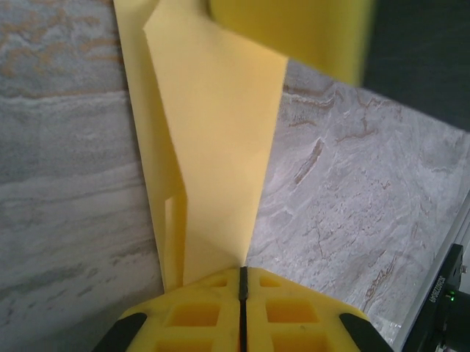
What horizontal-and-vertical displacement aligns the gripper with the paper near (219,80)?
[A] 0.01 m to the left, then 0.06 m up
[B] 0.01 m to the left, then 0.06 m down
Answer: A
